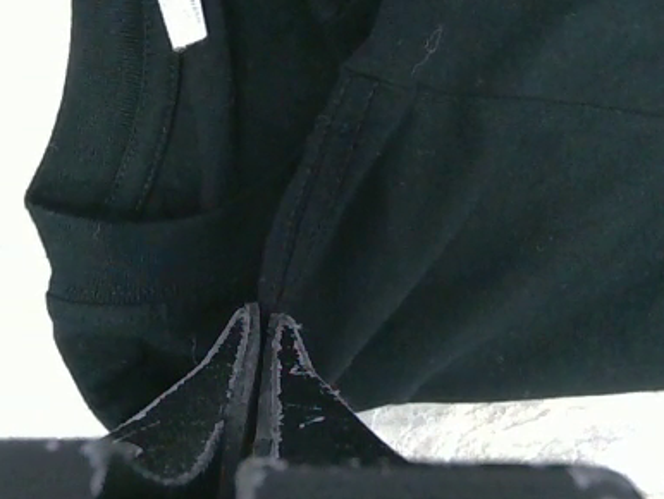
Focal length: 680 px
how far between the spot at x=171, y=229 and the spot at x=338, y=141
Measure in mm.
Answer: Somewhere around 48 millimetres.
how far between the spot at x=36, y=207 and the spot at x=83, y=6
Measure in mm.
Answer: Somewhere around 51 millimetres.
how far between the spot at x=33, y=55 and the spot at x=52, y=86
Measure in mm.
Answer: Somewhere around 9 millimetres.
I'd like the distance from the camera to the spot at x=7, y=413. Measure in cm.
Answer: The depth is 19.1 centimetres.
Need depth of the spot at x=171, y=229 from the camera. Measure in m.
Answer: The camera is 0.170 metres from the spot at x=171, y=229.
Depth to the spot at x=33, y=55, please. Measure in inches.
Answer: About 6.5 inches.
